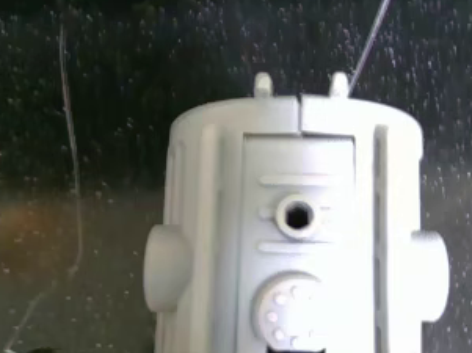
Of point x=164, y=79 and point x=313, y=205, point x=313, y=205 is higher.
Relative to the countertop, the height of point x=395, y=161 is 7.2 cm.
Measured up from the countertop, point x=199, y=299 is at 7.0 cm.
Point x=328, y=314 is 7.3 cm above the countertop.
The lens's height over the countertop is 15.1 cm.
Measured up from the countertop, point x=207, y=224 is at 7.2 cm.
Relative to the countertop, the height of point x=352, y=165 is 7.3 cm.
